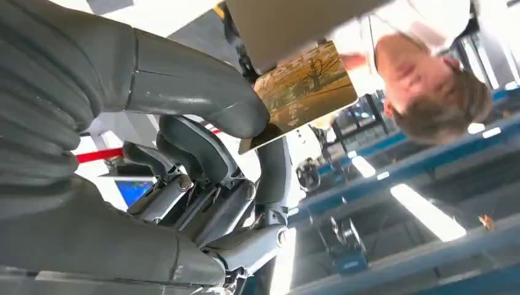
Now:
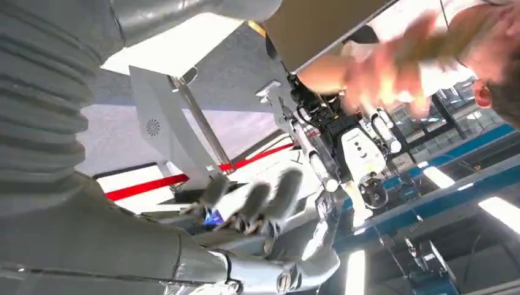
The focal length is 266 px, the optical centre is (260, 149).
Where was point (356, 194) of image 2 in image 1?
[293, 177]
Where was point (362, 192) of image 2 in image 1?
[298, 175]
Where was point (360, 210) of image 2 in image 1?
[296, 192]
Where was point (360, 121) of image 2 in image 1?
hidden
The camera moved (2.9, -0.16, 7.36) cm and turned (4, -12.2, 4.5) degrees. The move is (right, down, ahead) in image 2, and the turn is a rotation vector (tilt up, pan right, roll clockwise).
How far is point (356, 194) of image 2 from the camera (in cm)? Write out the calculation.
In image 1: (293, 177)
Lens distortion: small
Corrected for the turn = (293, 177) rotated by (-4, 12.2, -4.5) degrees = (357, 193)
Parallax in x = 357 − 356 = 1 px, too small to triangulate
Estimated depth ≈ 193.9 cm
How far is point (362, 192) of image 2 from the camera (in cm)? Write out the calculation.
In image 1: (298, 175)
Lens distortion: small
Corrected for the turn = (298, 175) rotated by (-4, 12.2, -4.5) degrees = (362, 190)
Parallax in y = 190 − 192 = -2 px, too small to triangulate
Estimated depth ≈ 192.4 cm
